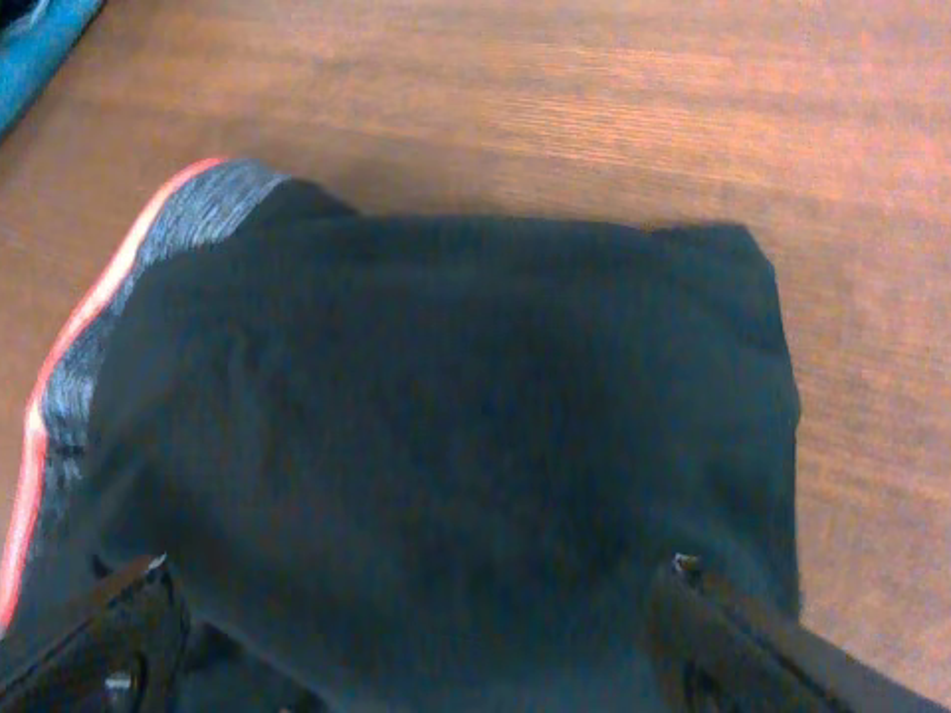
Operator: Along the gripper's pointing direction, would the black garment near (442, 412) lie beyond a 7 centimeters advance?
Options: No | Yes
Robot: Yes
Operator: L/R offset to the black garment near (442, 412) from the tips? In cm, please.
Robot: 0.9 centimeters to the right
